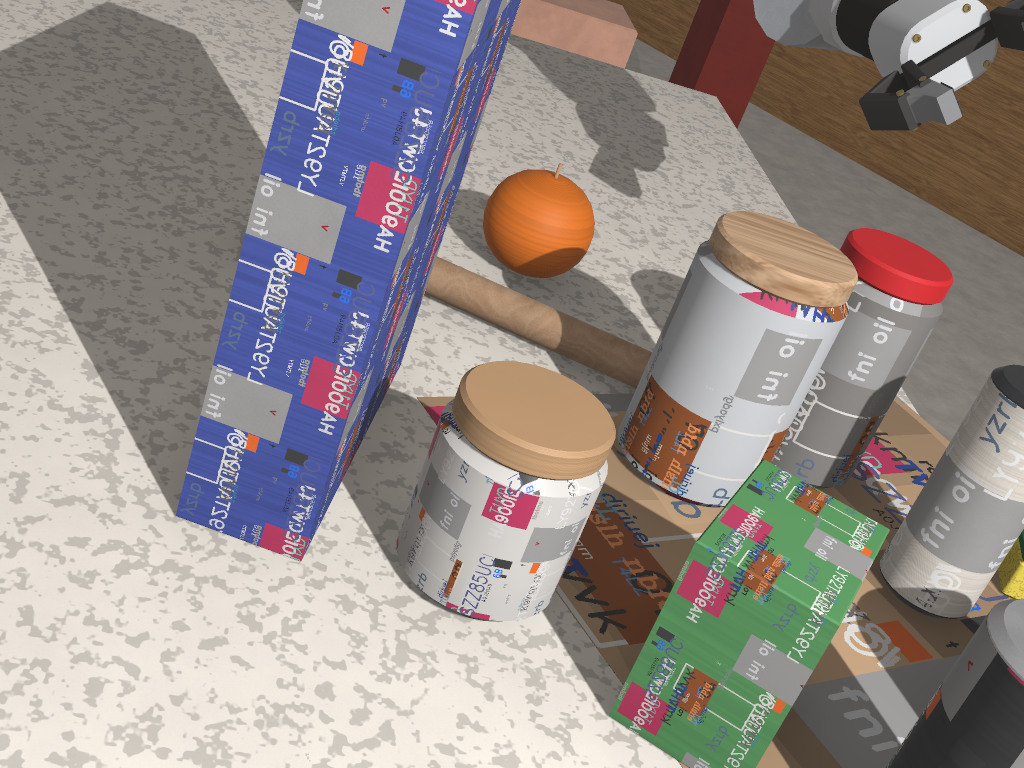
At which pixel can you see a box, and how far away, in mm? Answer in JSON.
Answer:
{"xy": [748, 621], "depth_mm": 501}

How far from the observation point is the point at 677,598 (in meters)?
0.51

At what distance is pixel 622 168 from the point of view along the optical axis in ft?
3.78

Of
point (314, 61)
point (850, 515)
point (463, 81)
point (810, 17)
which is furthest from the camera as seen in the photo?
point (810, 17)

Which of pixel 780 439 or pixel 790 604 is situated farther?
pixel 780 439

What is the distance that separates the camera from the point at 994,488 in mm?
650

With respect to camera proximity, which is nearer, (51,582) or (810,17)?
(51,582)

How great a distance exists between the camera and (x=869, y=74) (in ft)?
13.79

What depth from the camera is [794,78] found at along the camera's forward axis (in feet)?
14.36

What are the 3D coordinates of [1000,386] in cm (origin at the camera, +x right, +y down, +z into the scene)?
(24.1, 0.1, 64.3)

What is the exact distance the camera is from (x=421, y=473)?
22.46 inches

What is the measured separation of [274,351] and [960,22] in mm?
495

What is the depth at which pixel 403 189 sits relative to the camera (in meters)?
0.48

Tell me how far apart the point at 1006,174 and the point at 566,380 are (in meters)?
3.76

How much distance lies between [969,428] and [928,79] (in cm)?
22.0

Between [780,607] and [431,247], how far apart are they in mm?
257

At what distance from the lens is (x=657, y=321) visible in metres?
0.90

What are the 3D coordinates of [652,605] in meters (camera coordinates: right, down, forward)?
(0.067, 0.106, 0.623)
